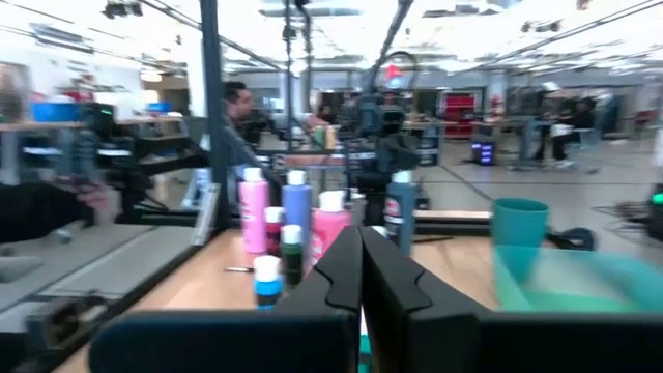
Q1. Is pixel x=71, y=307 or pixel x=257, y=40 the nearer one?
A1. Pixel x=71, y=307.

Q2. Determine the distance from pixel x=71, y=307 to pixel x=136, y=29. In cm, please.
A2. 498 centimetres.

Q3. What depth does the camera see pixel x=503, y=60 at? In cm, please.
A3. 508 centimetres.

Q4. If you measured from the camera, would pixel x=136, y=29 or pixel x=373, y=108 be closer?
A4. Pixel x=373, y=108.

